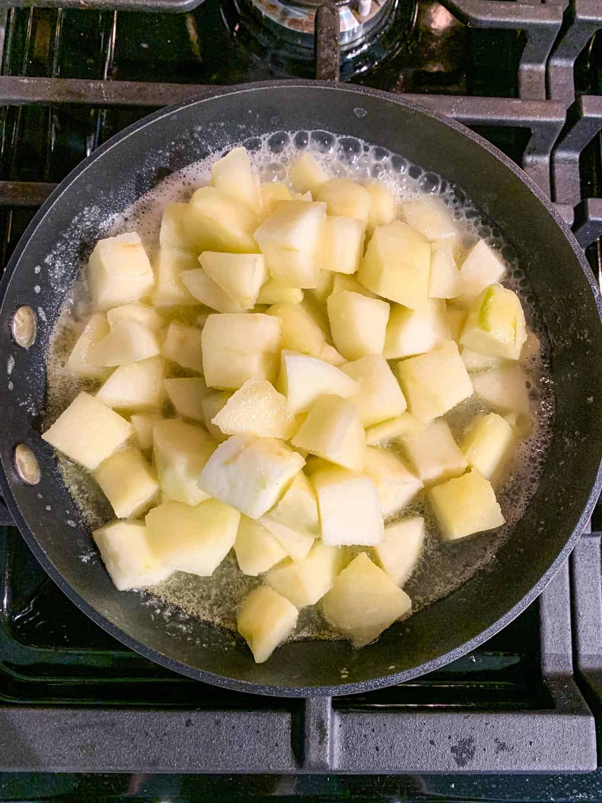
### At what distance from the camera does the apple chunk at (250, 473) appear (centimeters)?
36.7 centimetres.

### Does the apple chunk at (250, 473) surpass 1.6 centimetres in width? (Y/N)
Y.

